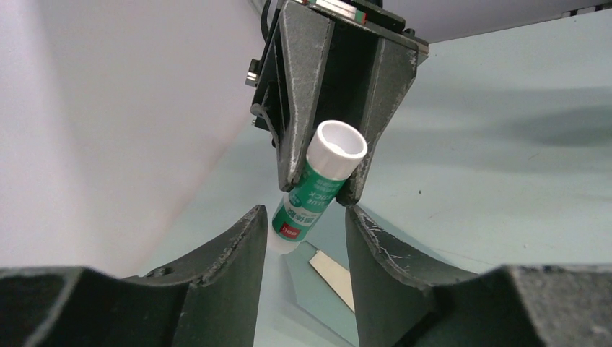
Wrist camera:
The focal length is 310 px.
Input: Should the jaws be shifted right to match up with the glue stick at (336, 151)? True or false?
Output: True
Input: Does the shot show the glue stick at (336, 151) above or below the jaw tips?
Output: Above
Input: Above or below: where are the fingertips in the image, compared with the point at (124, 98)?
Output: Below
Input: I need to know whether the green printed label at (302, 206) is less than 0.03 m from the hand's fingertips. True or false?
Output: True
